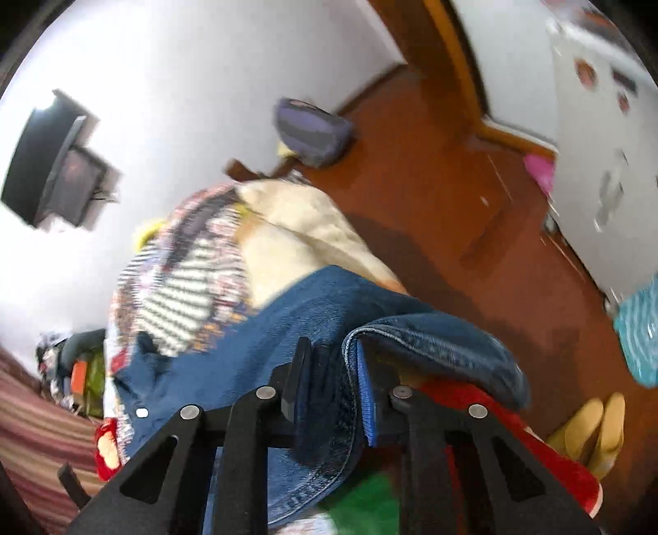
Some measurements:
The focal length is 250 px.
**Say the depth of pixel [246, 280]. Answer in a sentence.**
It's roughly 0.290 m from the lens.

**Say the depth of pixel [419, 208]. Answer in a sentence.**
It's roughly 0.897 m from the lens.

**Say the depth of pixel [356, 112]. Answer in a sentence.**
It's roughly 1.433 m from the lens.

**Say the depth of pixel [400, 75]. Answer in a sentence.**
It's roughly 1.402 m from the lens.

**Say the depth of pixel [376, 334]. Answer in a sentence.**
It's roughly 0.119 m from the lens.

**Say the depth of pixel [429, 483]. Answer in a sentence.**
It's roughly 0.040 m from the lens.

